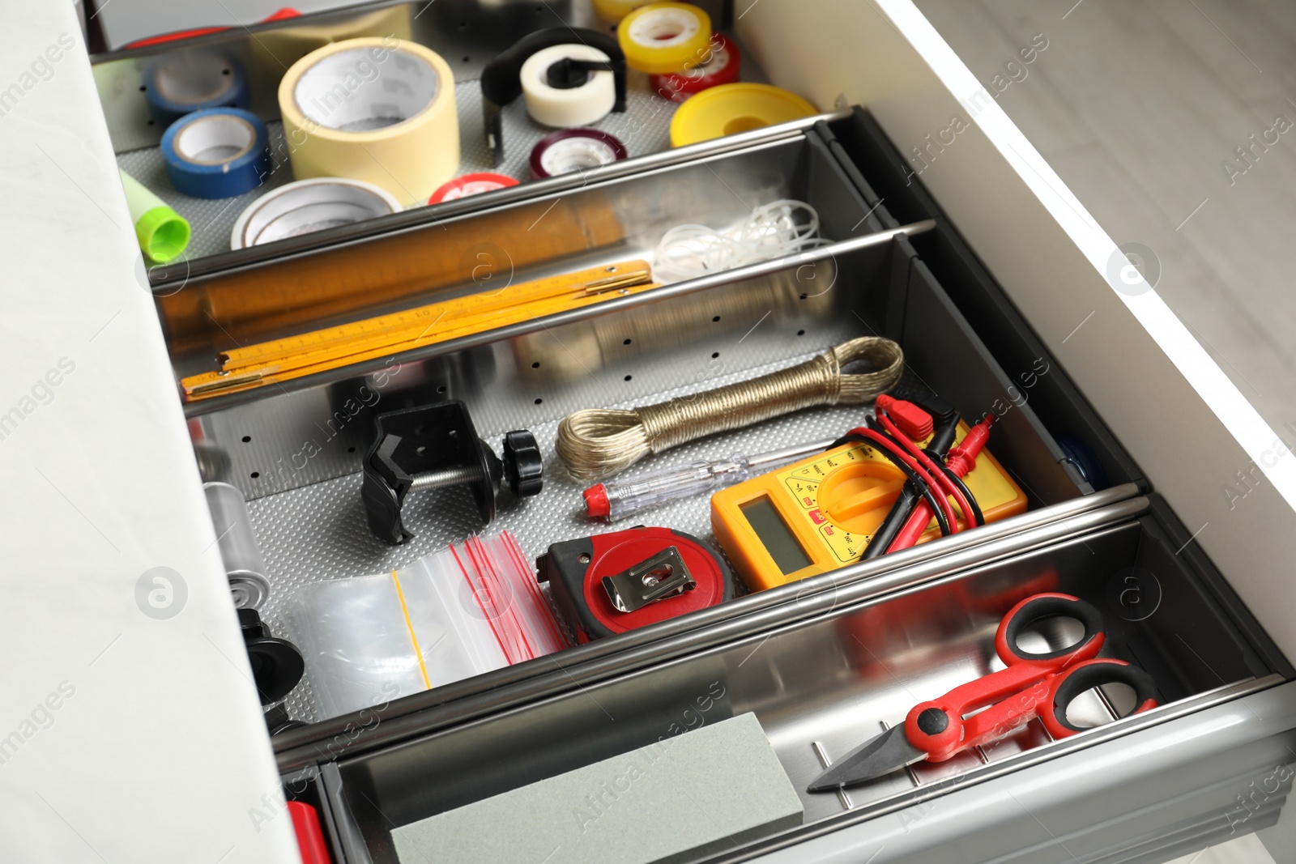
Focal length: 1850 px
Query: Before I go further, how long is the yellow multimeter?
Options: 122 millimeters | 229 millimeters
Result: 122 millimeters
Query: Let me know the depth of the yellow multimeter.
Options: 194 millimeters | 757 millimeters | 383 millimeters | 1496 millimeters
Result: 757 millimeters
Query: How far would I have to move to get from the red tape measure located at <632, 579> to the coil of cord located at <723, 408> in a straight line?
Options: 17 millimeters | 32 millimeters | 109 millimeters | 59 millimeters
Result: 109 millimeters
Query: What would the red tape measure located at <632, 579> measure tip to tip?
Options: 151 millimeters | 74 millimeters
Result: 74 millimeters
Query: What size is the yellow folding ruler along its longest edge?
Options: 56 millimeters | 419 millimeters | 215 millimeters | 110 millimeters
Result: 215 millimeters
